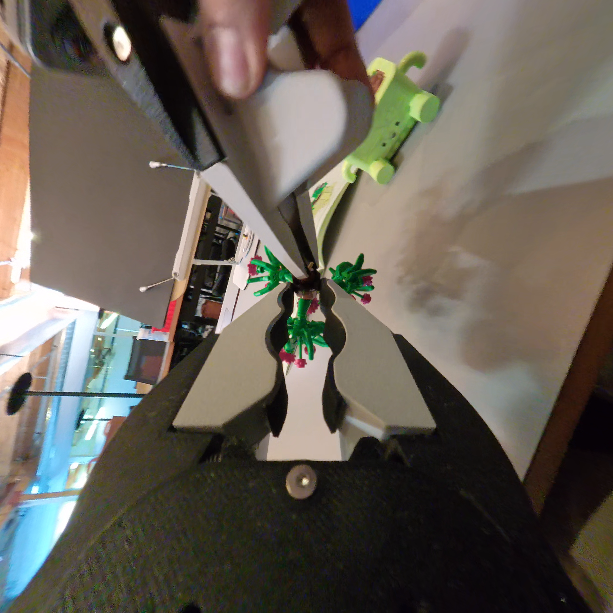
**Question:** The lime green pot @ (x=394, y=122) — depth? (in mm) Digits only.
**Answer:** 195

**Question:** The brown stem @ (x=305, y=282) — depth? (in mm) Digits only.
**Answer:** 140

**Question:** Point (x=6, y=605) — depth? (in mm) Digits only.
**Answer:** 4071

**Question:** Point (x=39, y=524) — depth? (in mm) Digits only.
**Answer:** 4669

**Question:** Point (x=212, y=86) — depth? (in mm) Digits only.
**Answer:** 89

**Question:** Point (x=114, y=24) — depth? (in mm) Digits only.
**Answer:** 72

